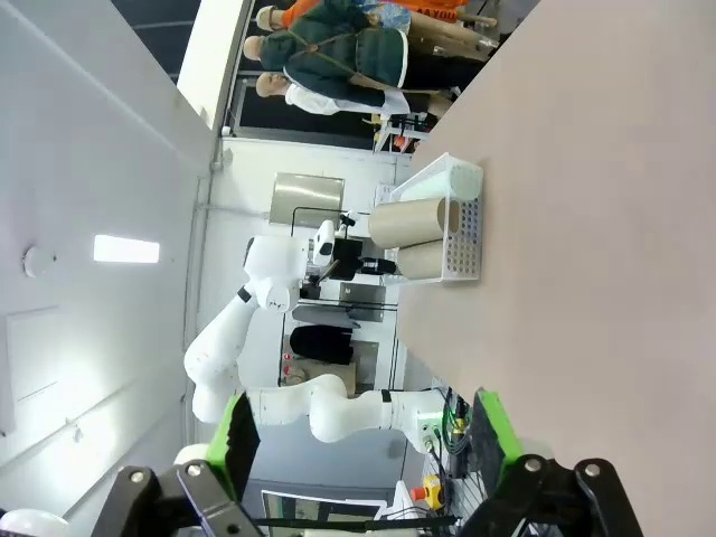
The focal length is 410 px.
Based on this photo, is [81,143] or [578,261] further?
[81,143]

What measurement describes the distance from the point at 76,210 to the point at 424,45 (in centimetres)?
226.7

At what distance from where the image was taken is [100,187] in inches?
84.73

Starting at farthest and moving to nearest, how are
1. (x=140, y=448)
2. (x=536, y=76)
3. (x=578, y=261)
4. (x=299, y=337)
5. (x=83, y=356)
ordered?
(x=299, y=337) > (x=140, y=448) > (x=83, y=356) > (x=536, y=76) > (x=578, y=261)

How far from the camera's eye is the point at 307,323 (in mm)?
4314

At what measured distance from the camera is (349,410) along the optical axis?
3.409 feet

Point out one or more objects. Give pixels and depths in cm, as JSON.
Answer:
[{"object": "basket", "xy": [457, 224], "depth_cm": 62.4}]

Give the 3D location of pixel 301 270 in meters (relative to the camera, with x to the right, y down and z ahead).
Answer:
(-0.116, -0.026, 0.801)

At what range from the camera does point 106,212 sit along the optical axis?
2290 mm

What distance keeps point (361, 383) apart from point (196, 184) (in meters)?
2.799

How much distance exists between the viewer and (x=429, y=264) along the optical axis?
0.674 metres

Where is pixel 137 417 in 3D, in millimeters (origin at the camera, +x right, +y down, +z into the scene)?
(-1865, 1128, 2917)

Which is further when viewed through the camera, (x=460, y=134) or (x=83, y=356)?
(x=83, y=356)

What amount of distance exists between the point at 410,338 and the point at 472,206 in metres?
0.519

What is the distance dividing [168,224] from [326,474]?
121.67 inches

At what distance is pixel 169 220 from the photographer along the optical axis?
3.434 metres

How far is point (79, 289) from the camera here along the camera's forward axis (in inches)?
81.63

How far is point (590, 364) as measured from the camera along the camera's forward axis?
341mm
